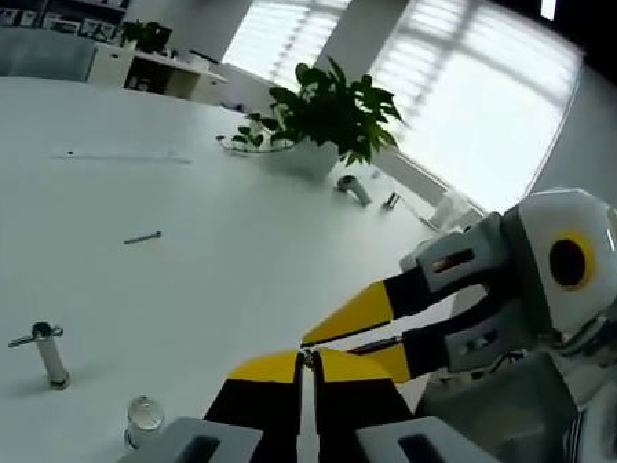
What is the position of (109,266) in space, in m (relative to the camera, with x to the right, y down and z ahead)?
(-0.201, 0.037, 0.244)

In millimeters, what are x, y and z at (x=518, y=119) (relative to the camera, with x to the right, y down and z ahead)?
(1710, -894, 1788)

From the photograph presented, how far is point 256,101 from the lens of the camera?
3212mm

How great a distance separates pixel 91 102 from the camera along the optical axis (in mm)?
559

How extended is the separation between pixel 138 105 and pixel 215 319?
0.76m

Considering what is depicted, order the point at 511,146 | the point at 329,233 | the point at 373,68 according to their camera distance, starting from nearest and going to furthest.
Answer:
the point at 329,233, the point at 511,146, the point at 373,68

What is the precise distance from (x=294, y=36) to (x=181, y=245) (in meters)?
3.49

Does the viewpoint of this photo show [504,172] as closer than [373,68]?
Yes

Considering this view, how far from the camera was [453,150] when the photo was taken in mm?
2144

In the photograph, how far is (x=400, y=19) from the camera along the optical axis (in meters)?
2.16

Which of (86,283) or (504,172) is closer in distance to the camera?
(86,283)

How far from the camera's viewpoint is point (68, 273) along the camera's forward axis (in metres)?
0.20

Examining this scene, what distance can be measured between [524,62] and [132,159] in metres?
2.76

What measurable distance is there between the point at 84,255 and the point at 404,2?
3.16 m

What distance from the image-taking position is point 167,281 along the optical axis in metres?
0.28

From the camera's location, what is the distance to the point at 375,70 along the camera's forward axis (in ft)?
7.94

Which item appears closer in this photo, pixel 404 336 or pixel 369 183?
pixel 404 336

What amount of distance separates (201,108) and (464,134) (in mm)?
2030

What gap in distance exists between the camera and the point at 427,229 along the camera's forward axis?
3.684ft

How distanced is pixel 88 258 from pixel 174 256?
103 mm

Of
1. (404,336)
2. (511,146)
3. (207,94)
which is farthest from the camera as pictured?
(207,94)

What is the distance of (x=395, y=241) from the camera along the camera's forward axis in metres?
0.77

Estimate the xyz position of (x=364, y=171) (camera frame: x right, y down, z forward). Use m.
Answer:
(0.293, -0.312, 1.488)
